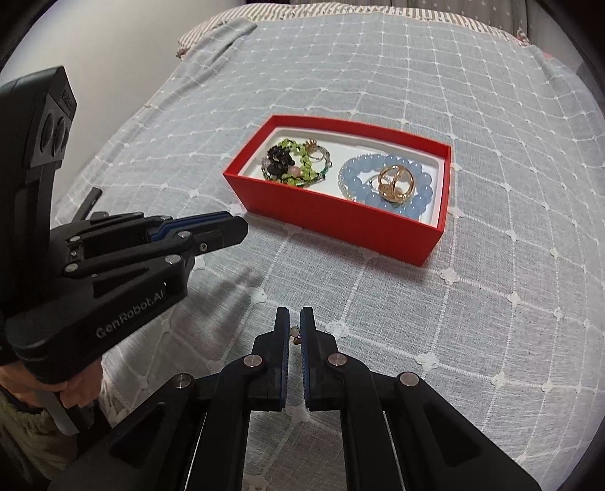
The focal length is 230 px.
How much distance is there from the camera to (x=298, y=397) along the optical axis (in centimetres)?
14.1

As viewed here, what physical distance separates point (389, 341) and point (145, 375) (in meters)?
0.219

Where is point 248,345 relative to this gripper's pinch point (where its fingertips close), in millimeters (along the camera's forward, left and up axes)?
(38, 37, -34)

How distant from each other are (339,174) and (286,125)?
0.089 metres

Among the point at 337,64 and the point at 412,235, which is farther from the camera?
the point at 337,64

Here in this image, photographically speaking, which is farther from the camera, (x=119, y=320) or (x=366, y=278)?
(x=366, y=278)

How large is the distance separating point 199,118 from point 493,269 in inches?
20.96

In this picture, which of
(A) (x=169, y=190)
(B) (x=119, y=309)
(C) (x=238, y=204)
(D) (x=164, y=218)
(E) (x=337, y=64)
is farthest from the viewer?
(E) (x=337, y=64)

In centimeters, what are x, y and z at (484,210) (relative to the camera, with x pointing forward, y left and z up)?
(17.3, -19.0, 4.4)

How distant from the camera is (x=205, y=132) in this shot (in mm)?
347

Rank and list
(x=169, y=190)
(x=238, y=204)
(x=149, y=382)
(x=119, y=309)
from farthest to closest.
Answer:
(x=169, y=190) → (x=238, y=204) → (x=149, y=382) → (x=119, y=309)

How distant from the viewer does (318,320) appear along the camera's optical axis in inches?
6.60

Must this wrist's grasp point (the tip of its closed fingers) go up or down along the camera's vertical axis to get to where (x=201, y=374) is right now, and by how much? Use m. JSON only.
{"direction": "down", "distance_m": 0.061}

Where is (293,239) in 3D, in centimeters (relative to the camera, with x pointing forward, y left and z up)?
(20.5, 0.2, 1.4)

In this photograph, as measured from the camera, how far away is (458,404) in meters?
0.108

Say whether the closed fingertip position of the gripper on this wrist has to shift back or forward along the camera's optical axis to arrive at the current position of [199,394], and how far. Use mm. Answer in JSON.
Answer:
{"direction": "back", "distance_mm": 68}

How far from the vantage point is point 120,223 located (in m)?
0.119

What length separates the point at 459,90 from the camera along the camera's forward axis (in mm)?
290

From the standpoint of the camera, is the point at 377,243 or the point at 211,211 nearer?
the point at 377,243

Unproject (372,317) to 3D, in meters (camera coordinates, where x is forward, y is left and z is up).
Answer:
(0.158, -0.056, -0.046)

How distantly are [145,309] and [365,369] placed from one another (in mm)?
84

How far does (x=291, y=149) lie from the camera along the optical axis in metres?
0.205

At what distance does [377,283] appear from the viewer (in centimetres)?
17.0

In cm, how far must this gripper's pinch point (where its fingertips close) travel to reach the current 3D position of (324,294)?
5.1

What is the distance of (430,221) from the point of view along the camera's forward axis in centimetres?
14.1

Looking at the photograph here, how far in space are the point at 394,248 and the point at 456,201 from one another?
0.325 feet

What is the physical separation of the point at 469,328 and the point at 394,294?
6.8 centimetres
